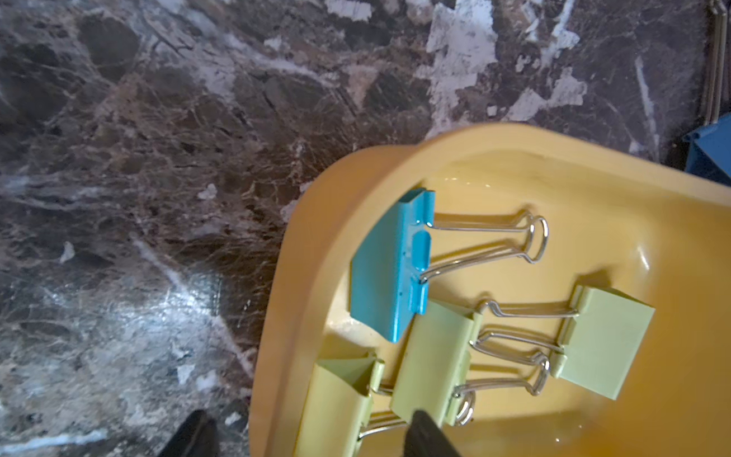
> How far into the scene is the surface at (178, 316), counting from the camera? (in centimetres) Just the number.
13.3
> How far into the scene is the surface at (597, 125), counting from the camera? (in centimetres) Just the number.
20.2
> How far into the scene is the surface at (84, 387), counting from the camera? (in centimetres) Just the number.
12.4
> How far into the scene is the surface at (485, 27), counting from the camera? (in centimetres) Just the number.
15.9
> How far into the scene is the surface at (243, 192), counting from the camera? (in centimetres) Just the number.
13.2
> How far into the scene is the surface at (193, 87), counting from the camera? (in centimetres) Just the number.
11.5
